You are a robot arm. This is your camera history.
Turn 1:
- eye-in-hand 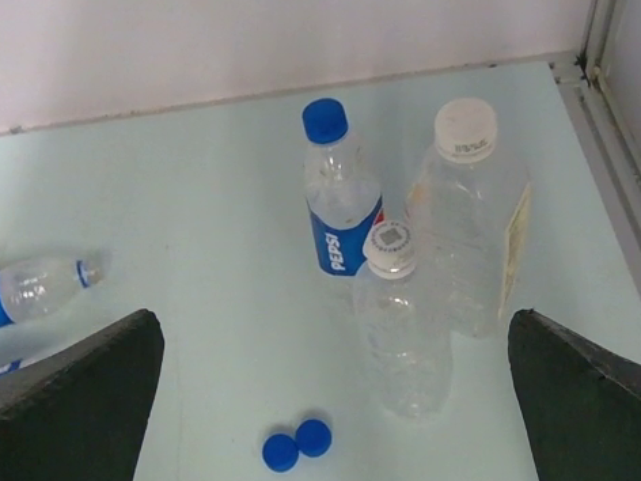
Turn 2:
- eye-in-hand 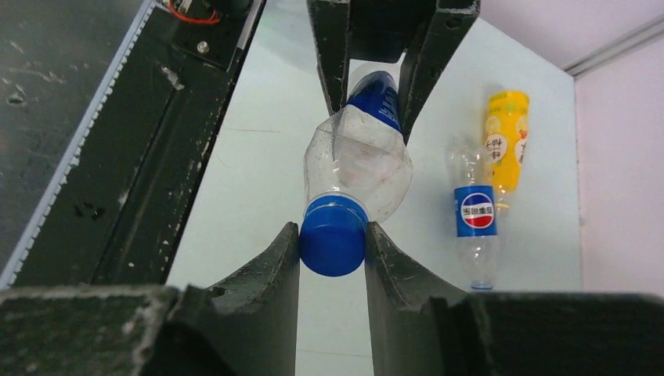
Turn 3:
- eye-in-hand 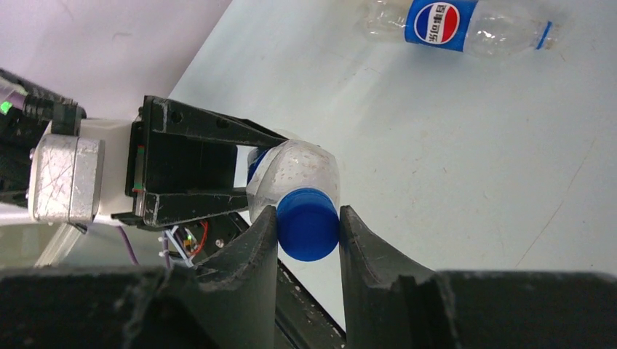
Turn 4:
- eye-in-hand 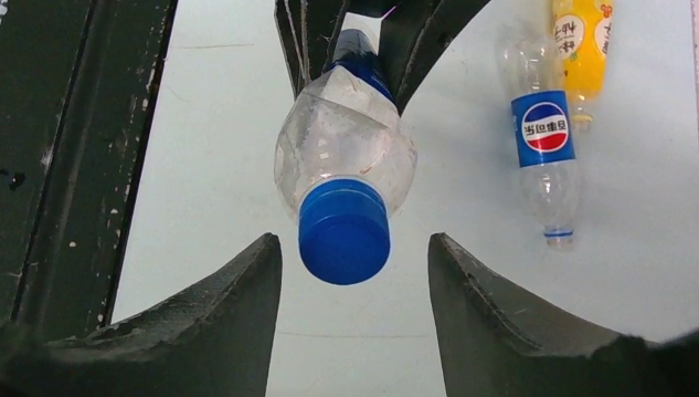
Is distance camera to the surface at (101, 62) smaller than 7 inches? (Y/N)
N
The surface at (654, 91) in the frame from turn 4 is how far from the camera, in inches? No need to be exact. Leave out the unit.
25
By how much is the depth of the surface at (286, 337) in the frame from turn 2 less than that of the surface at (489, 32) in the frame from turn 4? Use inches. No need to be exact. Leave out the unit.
18
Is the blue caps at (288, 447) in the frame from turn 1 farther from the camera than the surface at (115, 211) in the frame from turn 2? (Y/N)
Y
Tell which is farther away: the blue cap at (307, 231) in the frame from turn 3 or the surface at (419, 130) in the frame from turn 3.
surface at (419, 130) in the frame from turn 3
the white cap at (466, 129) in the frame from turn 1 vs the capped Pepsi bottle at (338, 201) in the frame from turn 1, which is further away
capped Pepsi bottle
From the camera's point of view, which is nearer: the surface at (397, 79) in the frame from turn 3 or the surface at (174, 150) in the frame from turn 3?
surface at (174, 150) in the frame from turn 3
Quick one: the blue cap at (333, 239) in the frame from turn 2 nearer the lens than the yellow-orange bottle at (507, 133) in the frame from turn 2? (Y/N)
Y
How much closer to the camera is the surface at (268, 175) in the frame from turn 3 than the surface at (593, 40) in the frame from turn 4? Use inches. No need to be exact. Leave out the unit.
13
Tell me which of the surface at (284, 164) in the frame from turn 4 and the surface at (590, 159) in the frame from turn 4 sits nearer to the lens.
surface at (284, 164) in the frame from turn 4
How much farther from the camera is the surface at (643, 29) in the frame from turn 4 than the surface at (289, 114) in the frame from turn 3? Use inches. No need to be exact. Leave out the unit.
5
